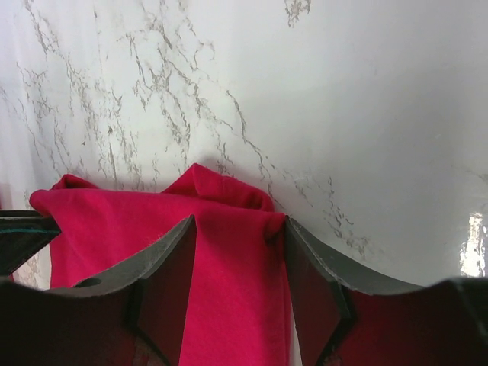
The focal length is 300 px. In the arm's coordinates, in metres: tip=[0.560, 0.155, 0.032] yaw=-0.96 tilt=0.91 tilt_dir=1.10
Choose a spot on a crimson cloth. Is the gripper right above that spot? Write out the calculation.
Crimson cloth: pixel (238, 314)
Spot straight below the gripper: (238, 225)
Error right in the picture: about 0.000 m
Error up in the picture: about -0.046 m
Picture right, in the arm's axes = (cos(yaw), sin(yaw)) = (cos(-0.96), sin(-0.96)) = (0.574, -0.819)
Picture up, in the arm's axes = (-sin(yaw), cos(yaw)) = (0.819, 0.574)
Move = error right * picture right + error up * picture up = 0.000 * (0.574, -0.819) + (-0.046) * (0.819, 0.574) = (-0.038, -0.026) m
New position = tip + move = (0.560, 0.155) + (-0.038, -0.026) = (0.522, 0.129) m
Length of the move = sqrt((-0.038)^2 + (-0.026)^2) = 0.046 m
Lined up (within 0.02 m)? 0.046 >= 0.02, so no
